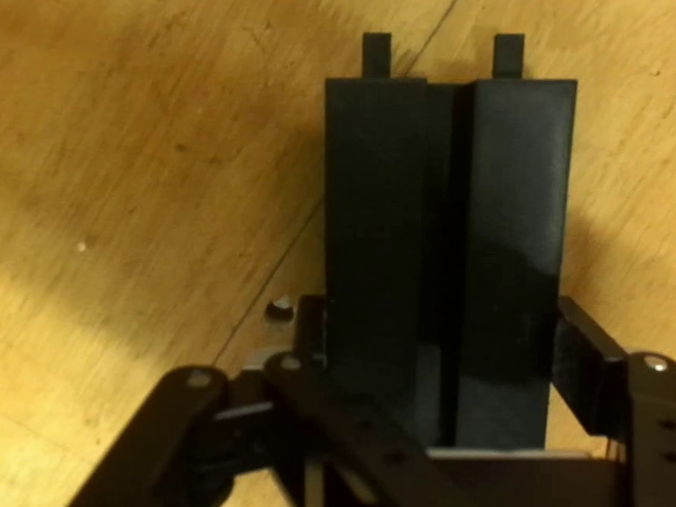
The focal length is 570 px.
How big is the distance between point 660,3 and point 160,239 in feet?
0.532

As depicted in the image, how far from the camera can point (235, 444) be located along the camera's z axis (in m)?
0.114

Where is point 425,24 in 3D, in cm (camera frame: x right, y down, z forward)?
(2.5, -6.6, 16.3)

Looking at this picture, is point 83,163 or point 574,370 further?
point 83,163

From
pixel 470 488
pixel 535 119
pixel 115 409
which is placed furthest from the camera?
pixel 115 409

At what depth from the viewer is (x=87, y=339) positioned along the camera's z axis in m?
0.183

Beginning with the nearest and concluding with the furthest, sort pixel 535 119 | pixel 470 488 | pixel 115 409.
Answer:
1. pixel 470 488
2. pixel 535 119
3. pixel 115 409

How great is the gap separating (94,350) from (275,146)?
0.089 metres

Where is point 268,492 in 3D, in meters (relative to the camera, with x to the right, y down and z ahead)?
(-0.024, 0.082, 0.197)

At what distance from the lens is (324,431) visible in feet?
0.306

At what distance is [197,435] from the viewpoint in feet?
0.332

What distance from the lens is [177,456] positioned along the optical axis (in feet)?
0.305

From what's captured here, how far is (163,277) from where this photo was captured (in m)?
0.179

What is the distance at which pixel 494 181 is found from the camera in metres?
0.147

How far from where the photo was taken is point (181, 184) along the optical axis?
6.79 inches

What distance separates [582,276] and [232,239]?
11.1cm

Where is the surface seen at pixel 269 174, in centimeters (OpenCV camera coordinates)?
(-2.1, -2.4, 17.2)

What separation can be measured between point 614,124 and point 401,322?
0.088 meters

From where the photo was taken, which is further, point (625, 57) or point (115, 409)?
point (115, 409)

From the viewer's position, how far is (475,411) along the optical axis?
16.1cm

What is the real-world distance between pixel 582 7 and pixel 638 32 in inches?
0.71

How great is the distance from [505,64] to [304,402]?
10.1 cm

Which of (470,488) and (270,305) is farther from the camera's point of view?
(270,305)
